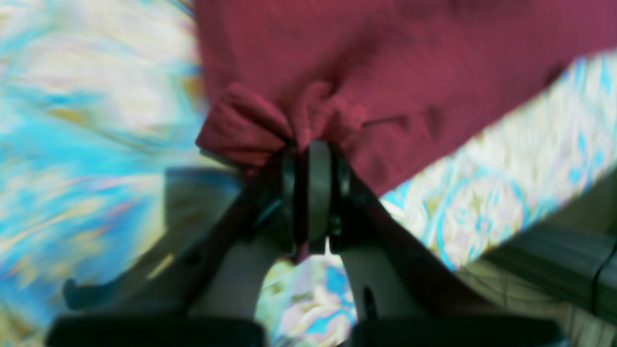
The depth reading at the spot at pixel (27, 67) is 0.118 metres.
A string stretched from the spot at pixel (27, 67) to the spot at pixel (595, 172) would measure 0.408 metres.
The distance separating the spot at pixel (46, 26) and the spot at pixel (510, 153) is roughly 0.293 metres.
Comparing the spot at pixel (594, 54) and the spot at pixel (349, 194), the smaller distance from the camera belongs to the spot at pixel (349, 194).
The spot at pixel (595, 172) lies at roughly 0.233 metres from the camera.
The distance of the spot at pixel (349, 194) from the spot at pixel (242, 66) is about 0.096 metres.
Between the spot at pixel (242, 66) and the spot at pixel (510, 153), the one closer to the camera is the spot at pixel (242, 66).
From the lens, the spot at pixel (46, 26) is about 0.118 metres away.
